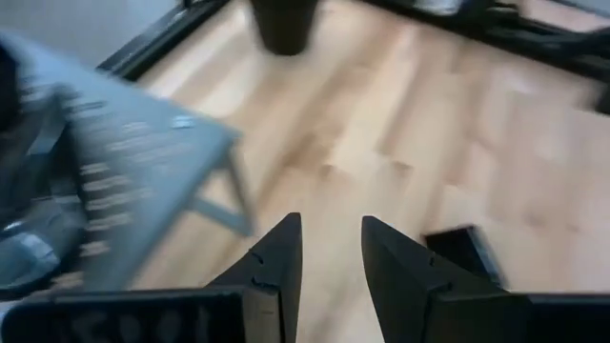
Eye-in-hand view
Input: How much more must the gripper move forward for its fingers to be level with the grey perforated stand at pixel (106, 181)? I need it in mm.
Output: Approximately 48 millimetres.
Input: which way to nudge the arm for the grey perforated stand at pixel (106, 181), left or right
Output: Left.
